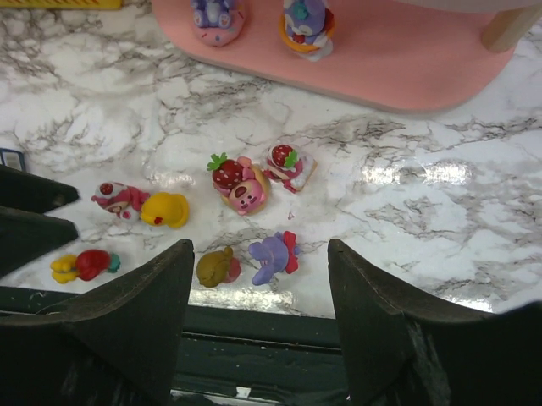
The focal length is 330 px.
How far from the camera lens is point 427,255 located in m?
0.339

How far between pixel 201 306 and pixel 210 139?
0.646ft

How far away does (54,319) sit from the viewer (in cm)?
6.7

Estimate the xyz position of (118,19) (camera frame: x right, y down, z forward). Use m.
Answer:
(-0.202, -0.241, 0.428)

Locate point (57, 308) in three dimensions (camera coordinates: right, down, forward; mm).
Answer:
(-52, 25, 79)

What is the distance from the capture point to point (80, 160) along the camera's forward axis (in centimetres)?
42.9

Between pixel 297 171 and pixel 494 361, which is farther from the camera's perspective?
pixel 297 171

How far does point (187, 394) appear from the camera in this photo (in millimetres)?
379

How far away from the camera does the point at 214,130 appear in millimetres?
393

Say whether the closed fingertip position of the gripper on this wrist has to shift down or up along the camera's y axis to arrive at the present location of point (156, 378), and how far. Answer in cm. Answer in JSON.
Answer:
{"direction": "down", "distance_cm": 3.4}

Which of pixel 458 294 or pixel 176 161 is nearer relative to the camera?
pixel 458 294

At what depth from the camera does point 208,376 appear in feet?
1.244

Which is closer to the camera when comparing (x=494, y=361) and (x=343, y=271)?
(x=494, y=361)

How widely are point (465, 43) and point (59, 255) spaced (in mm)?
524

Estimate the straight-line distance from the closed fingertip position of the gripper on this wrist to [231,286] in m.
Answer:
0.245

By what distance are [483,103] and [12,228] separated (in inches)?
16.22

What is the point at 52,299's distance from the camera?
42.8cm

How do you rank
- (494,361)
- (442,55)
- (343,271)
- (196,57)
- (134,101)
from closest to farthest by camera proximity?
(494,361) < (343,271) < (442,55) < (196,57) < (134,101)

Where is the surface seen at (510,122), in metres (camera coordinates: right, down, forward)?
(0.238, -0.083, 0.330)

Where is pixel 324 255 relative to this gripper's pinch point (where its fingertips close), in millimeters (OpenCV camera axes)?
(62, 35, 211)

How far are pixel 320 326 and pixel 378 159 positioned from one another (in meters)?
0.190

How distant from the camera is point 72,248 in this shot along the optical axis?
42.5cm

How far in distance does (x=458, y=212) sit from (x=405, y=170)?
0.222 ft

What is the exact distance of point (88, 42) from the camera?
436 mm

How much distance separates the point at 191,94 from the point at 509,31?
1.061 ft

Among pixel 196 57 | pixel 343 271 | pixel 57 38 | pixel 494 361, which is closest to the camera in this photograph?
pixel 494 361

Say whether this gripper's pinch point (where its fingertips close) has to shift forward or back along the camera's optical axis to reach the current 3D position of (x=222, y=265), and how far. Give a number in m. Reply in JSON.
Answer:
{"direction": "forward", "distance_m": 0.187}
